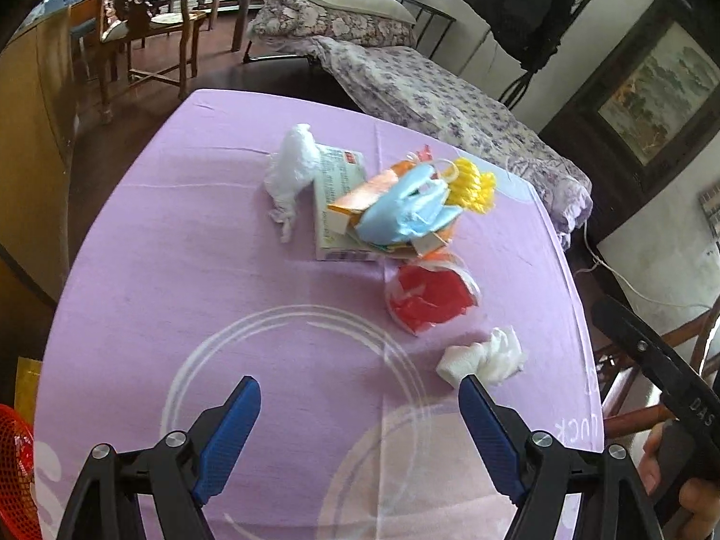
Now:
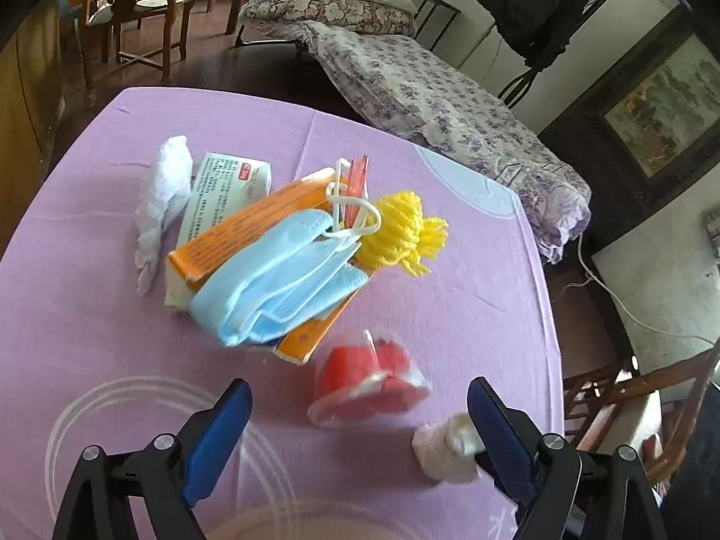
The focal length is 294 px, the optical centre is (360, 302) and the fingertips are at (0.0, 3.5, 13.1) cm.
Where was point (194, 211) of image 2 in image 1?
[323, 183]
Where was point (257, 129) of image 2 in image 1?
[336, 130]
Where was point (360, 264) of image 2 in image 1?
[450, 204]
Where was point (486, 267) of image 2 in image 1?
[520, 236]
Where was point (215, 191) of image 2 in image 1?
[335, 170]
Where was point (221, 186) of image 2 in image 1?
[338, 167]
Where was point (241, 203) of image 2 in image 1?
[358, 179]
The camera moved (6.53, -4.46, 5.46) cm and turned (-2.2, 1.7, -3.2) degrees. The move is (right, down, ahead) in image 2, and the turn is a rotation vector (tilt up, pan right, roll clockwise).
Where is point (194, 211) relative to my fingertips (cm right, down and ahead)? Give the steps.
Same point in image 1: (323, 183)
Lens distortion: too large to triangulate
Depth by eye ≈ 13.6 cm
Right of the camera ≈ -9.1 cm
Down from the camera ≈ -5.0 cm
Offset = (right, down, depth) - fingertips = (-9.1, -5.0, 13.6) - (0.0, 3.5, 13.1) = (-9.1, -8.5, 0.5) cm
Between the fingers? no
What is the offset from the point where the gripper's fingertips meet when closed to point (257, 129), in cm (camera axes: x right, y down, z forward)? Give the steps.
Same point in image 1: (336, 130)
Lens distortion: too large to triangulate
Depth by eye ≈ 20.2 cm
Right of the camera ≈ -8.6 cm
Down from the camera ≈ -14.4 cm
Offset = (right, down, depth) - fingertips = (-8.6, -14.4, 20.2) - (0.0, 3.5, 13.1) = (-8.6, -17.9, 7.1) cm
Between the fingers? no
